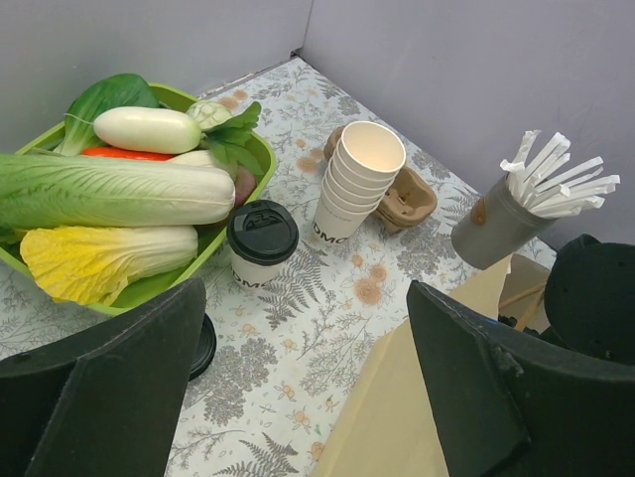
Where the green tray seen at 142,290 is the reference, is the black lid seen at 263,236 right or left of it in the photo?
right
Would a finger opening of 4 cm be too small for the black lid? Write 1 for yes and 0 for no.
1
